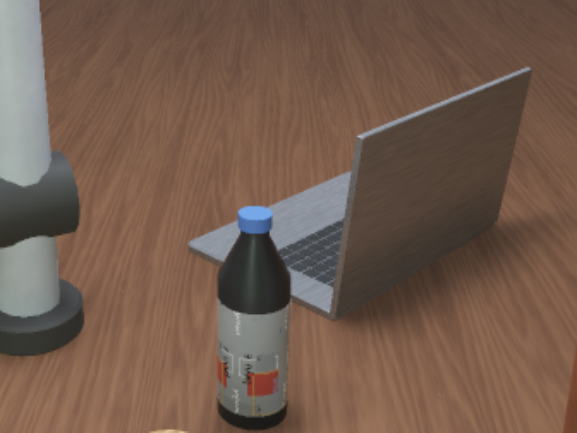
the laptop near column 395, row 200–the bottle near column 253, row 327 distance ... 29.0 centimetres
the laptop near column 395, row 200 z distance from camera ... 102.2 centimetres
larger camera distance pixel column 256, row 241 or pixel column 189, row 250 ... pixel column 189, row 250
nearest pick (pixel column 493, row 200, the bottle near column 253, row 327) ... the bottle near column 253, row 327
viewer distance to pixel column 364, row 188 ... 95.8 centimetres
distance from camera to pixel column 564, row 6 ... 260.1 centimetres
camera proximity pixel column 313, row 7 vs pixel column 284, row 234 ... pixel column 284, row 234
